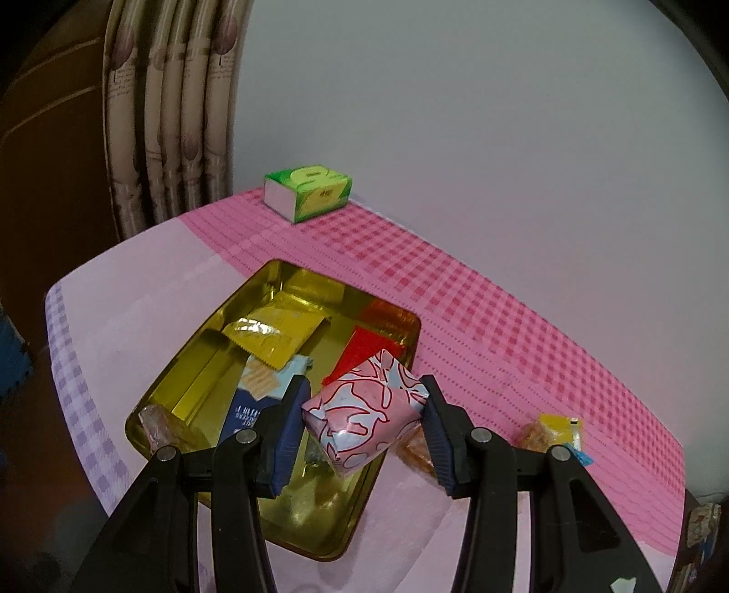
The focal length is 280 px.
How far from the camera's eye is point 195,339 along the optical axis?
21.2 centimetres

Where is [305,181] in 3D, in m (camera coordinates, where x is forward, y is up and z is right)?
(0.434, 0.217, -0.099)

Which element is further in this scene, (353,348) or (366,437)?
(353,348)

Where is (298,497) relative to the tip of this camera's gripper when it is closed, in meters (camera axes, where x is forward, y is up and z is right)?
(0.054, -0.112, -0.054)

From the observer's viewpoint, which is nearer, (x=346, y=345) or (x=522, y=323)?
(x=346, y=345)

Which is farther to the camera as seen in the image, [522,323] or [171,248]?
[522,323]

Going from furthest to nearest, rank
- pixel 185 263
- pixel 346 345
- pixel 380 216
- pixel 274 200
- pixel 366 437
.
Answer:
pixel 380 216, pixel 274 200, pixel 185 263, pixel 346 345, pixel 366 437

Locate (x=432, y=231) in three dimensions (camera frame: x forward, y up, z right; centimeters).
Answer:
(49.2, 14.4, 12.4)

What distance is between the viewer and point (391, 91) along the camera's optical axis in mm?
388

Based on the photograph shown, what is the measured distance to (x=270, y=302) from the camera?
0.309m

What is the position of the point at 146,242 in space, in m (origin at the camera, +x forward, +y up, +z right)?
(0.344, 0.109, -0.350)

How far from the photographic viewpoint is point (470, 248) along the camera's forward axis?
463 mm

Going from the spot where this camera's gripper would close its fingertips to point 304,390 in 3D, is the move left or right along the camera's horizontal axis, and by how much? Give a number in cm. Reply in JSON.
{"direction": "left", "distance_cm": 2.6}

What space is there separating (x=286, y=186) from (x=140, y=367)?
0.345 metres

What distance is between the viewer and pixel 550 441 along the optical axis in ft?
0.753

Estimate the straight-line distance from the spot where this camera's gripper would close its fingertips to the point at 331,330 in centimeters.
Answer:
18.6

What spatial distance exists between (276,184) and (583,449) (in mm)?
620

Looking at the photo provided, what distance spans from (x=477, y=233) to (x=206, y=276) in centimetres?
42.4

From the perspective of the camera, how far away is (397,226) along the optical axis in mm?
518

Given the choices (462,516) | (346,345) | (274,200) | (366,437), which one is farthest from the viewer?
(274,200)

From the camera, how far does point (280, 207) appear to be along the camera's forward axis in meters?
0.448

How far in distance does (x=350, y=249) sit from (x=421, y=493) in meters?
0.345

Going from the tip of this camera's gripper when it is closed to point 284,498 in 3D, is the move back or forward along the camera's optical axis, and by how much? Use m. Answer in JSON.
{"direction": "forward", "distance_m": 0.051}

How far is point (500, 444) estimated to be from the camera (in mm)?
72

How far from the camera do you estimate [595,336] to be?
37.5 cm

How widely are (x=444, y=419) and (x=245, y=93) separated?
0.897m

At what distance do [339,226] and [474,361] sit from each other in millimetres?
310
